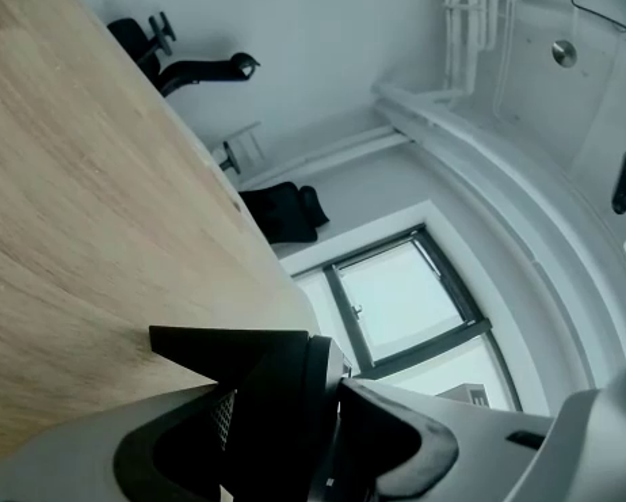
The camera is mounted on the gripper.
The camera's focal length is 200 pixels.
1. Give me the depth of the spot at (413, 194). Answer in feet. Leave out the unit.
5.0
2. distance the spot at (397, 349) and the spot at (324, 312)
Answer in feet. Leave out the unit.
1.9
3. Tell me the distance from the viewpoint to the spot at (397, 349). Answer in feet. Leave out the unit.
4.1
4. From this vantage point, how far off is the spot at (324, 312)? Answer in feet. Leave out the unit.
4.9
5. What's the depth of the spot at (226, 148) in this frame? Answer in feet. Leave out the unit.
3.3
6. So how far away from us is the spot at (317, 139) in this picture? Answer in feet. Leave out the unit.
6.4
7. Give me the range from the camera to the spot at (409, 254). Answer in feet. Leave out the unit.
5.3
